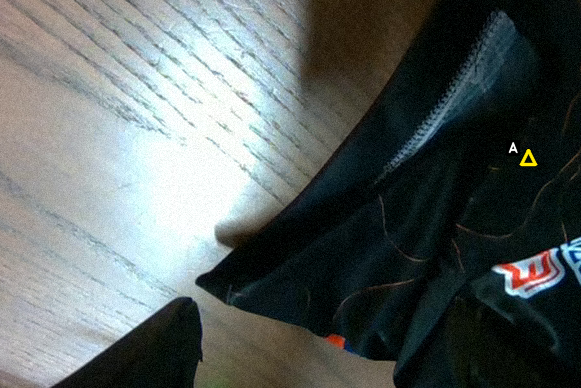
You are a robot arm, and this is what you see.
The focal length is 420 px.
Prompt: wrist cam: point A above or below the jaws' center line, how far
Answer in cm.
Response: Estimate: 1.4 cm up.

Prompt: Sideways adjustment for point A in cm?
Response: About 6.9 cm to the right.

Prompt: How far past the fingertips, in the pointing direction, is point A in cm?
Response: Something like 5.6 cm.

